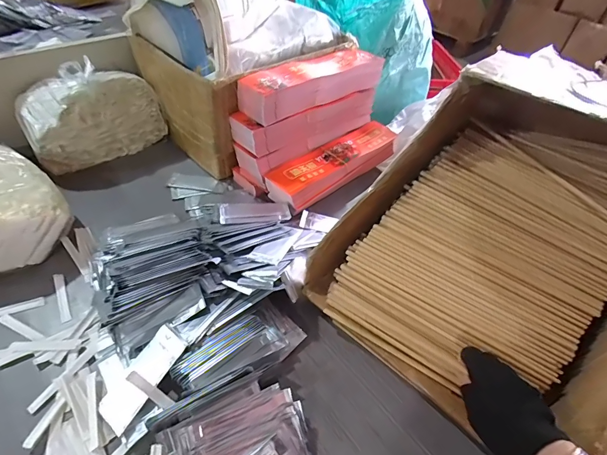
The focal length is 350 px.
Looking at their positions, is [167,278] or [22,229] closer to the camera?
[167,278]

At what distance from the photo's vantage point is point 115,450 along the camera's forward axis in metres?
0.403

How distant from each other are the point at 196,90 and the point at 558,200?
0.621 metres

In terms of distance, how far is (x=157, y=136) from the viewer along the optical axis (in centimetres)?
80.8

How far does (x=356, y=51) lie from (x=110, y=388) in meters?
0.760

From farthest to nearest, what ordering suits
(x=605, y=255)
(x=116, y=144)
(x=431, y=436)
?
(x=116, y=144), (x=605, y=255), (x=431, y=436)

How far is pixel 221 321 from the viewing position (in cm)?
46.8

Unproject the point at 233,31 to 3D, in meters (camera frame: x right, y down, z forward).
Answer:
(-0.134, -0.375, 0.676)

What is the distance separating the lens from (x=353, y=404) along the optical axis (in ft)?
1.522

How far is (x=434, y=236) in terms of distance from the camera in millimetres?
526

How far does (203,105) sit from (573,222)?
0.630 meters

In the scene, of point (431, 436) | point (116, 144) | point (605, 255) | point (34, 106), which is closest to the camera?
point (431, 436)

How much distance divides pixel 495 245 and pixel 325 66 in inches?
17.81

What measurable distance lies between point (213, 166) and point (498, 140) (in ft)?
1.773

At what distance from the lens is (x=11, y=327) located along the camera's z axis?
0.497m

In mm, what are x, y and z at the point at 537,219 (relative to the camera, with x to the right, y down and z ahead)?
(349, -12, 526)

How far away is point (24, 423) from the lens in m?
0.424

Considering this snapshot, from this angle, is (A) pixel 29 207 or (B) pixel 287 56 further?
(B) pixel 287 56

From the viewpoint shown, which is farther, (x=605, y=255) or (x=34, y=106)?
(x=34, y=106)

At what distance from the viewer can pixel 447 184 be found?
56.1cm

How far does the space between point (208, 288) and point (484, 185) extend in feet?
1.475

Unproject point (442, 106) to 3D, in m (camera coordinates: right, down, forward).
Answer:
(0.216, -0.188, 0.550)

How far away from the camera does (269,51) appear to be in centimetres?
69.5
